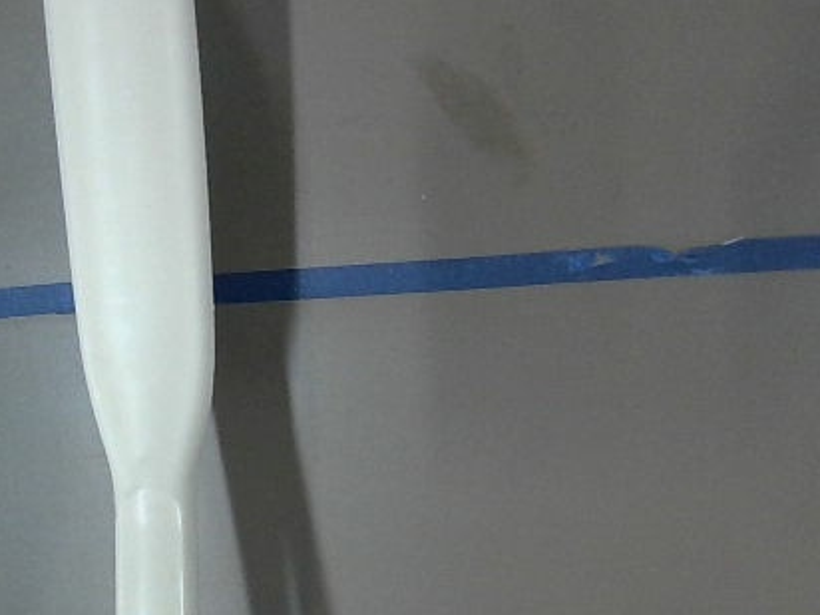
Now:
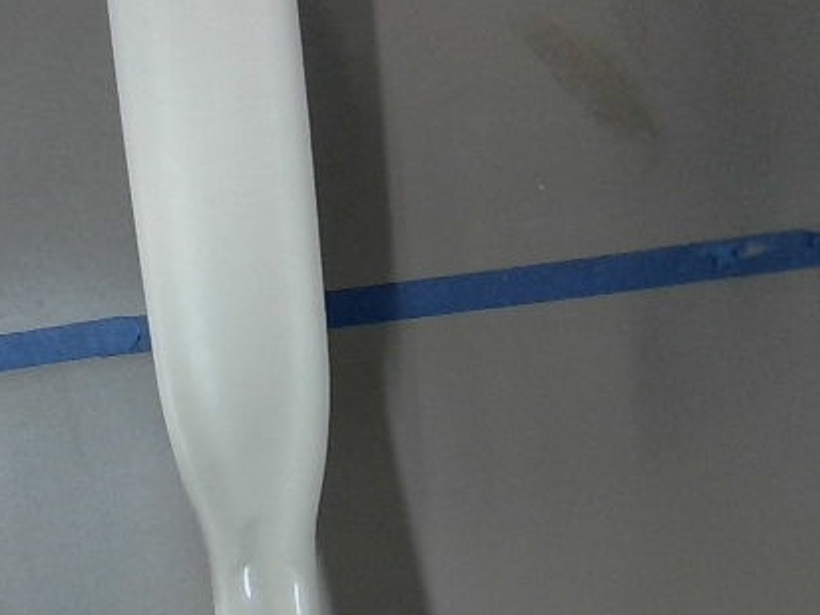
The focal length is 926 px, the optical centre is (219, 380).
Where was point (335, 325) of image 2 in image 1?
[246, 301]
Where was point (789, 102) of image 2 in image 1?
[640, 136]
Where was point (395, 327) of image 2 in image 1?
[296, 305]
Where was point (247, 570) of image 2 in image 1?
[140, 495]
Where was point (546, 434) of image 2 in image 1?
[415, 402]
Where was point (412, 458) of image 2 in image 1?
[305, 414]
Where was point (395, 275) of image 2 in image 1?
[299, 262]
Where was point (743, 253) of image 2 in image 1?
[592, 262]
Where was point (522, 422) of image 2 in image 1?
[396, 391]
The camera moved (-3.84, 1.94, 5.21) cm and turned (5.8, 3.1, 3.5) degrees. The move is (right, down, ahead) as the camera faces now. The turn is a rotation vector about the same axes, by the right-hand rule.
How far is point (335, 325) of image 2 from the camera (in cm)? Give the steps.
In image 1: (246, 301)
Lens distortion: small
Without the rotation = (246, 301) rotated by (-5.8, -3.1, -3.5) degrees = (194, 395)
Parallax in x = 194 − 335 = -141 px
Pixels from centre = 194 − 219 = -25 px
Depth = (focal length × move right − pixels from centre × move ahead) / parallax = (926 × (-3.84) − (-25) × 5.21) / (-141) = (-3555.84 − (-130.25)) / (-141) = -3425.59 / (-141) = 24.3 cm
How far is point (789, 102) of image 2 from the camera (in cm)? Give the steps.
In image 1: (640, 136)
Lens distortion: small
Without the rotation = (640, 136) rotated by (-5.8, -3.1, -3.5) degrees = (560, 216)
Parallax in x = 560 − 789 = -229 px
Pixels from centre = 560 − 219 = 341 px
Depth = (focal length × move right − pixels from centre × move ahead) / parallax = (926 × (-3.84) − 341 × 5.21) / (-229) = (-3555.84 − 1776.61) / (-229) = -5332.45 / (-229) = 23.3 cm
